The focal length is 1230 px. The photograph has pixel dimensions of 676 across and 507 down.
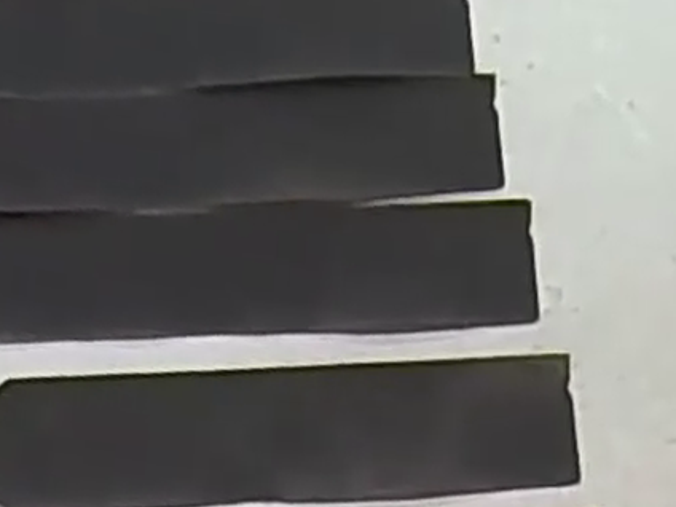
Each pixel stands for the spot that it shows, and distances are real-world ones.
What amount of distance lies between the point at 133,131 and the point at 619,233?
4.97 inches

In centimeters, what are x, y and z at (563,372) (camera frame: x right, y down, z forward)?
(5.5, 2.9, 30.2)

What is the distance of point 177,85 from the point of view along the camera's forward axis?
1.046 ft

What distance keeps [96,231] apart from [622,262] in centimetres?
13.2

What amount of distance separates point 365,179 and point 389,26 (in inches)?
1.71

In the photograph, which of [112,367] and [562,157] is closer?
[112,367]

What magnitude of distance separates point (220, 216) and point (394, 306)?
0.049m

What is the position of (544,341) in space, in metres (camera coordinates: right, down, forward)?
(0.050, 0.022, 0.305)

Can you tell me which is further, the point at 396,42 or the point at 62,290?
the point at 396,42

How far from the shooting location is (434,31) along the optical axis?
331 mm

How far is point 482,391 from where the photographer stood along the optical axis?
0.299m

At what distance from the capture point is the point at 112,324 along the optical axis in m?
0.297

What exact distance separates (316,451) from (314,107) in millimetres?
90

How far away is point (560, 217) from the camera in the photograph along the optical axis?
0.317 metres

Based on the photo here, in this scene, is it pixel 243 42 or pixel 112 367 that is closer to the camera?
pixel 112 367

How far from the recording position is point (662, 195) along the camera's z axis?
32.3 centimetres

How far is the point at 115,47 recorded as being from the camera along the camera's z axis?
1.050 ft

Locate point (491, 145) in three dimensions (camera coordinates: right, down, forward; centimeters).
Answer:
(3.9, -2.7, 32.1)

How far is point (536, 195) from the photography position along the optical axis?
31.8 centimetres

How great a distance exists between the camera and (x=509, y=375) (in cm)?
30.1

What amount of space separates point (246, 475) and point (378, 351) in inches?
1.75
